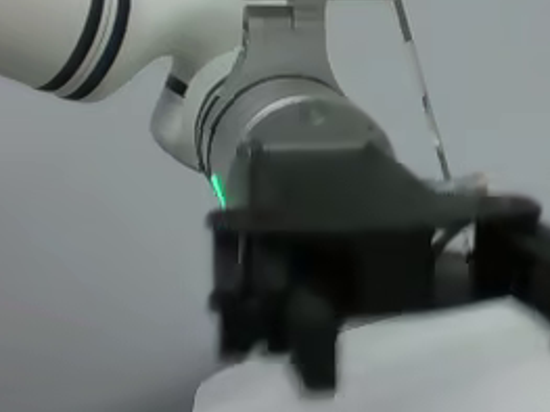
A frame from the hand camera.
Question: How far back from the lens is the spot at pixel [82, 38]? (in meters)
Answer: 0.543 m

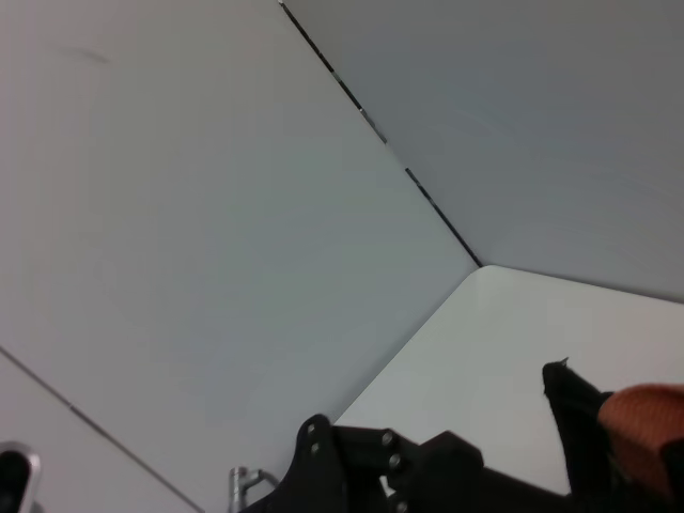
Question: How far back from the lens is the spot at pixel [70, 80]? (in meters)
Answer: 0.558 m

